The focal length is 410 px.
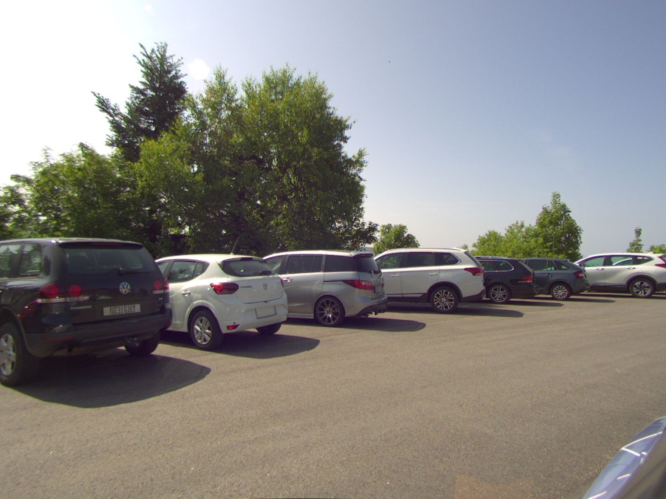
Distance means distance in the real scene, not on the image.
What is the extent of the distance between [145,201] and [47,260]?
8.98 meters

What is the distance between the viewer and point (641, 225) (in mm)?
31059

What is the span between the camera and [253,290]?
21.7ft

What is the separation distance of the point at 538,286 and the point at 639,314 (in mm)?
4264

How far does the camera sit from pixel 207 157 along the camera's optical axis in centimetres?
1427

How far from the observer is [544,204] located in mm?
25128

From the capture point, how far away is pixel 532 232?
24845mm

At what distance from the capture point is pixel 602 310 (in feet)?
37.4

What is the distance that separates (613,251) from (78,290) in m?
18.5

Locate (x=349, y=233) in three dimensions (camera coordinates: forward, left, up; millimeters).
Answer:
(21282, -808, 792)

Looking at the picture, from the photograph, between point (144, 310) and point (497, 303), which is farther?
point (497, 303)

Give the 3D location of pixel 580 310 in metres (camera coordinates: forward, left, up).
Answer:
(11.47, -6.53, -1.55)

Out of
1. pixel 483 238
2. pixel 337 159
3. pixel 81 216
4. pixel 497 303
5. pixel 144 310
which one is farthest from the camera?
pixel 483 238

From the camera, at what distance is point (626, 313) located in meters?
10.9

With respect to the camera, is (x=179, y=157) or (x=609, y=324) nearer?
(x=609, y=324)

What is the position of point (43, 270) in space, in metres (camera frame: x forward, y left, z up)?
(4.55, 3.35, -0.23)

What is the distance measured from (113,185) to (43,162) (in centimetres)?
191

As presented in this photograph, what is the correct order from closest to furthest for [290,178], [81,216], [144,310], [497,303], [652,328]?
1. [144,310]
2. [652,328]
3. [81,216]
4. [497,303]
5. [290,178]

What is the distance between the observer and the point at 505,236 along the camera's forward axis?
25.8 meters

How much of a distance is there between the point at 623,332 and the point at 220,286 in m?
7.53

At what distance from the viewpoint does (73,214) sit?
1042 centimetres

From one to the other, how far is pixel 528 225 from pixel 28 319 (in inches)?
1044

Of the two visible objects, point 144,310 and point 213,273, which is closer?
point 144,310
